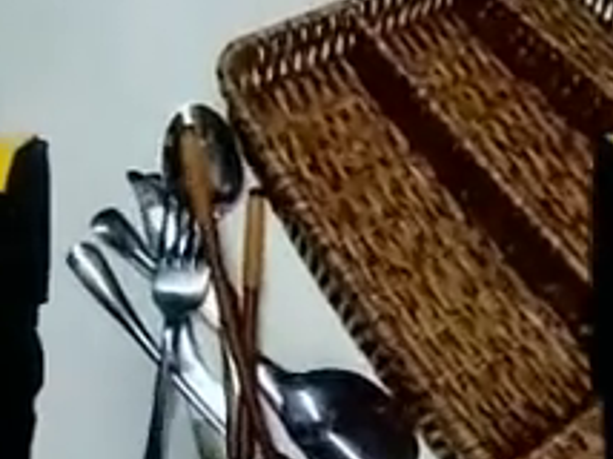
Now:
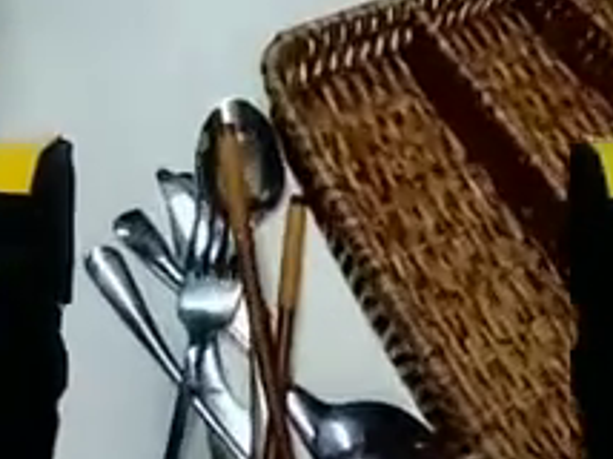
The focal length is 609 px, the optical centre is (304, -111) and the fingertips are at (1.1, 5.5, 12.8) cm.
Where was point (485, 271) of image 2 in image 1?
[430, 249]
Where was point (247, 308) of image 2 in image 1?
[215, 290]
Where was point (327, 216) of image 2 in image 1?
[281, 202]
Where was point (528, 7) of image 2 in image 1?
[464, 10]
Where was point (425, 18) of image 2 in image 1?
[364, 24]
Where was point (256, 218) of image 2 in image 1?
[219, 210]
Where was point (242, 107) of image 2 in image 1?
[201, 111]
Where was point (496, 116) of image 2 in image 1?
[431, 108]
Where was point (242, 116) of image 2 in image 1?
[201, 118]
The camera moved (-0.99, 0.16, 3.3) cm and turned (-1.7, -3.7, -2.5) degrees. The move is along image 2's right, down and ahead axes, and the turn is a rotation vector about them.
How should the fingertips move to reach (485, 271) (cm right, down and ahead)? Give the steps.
Match in image 1: (430, 249)
Lens distortion: too large to triangulate
Estimated depth ≈ 22.5 cm
Right of the camera ≈ 8.1 cm
Down from the camera ≈ 17.1 cm
Offset = (right, down, depth) - fingertips = (8.1, 17.1, 22.5) - (1.1, 5.5, 12.8) = (7.0, 11.6, 9.7) cm
Would the fingertips close on that exact spot? no
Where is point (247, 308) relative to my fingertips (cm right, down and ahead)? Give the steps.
Match in image 1: (215, 290)
Lens distortion: large, but it mostly cancels out here
Without the rotation = (215, 290) rotated by (1.7, 3.7, 2.5) degrees = (240, 258)
Parallax in y = 258 - 308 = -50 px
Pixels from centre = 258 - (-111) = 369 px
Depth = (focal length × move down - pixels from centre × move ahead) / parallax = (609 × 0.16 - 369 × 3.3) / (-50) = (97.44 - 1217.7) / (-50) = -1120.26 / (-50) = 22.4 cm
Right of the camera ≈ -2.6 cm
Down from the camera ≈ 18.8 cm
Offset = (right, down, depth) - fingertips = (-2.6, 18.8, 22.4) - (1.1, 5.5, 12.8) = (-3.7, 13.3, 9.6) cm
Would the fingertips close on that exact spot? no
